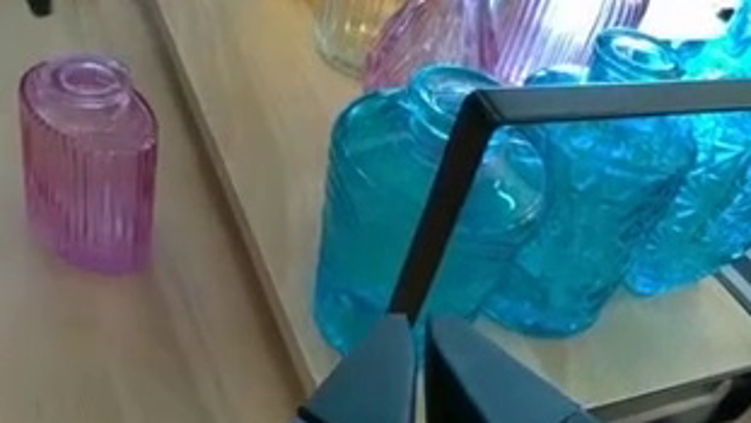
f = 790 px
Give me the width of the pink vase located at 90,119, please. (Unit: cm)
5.4
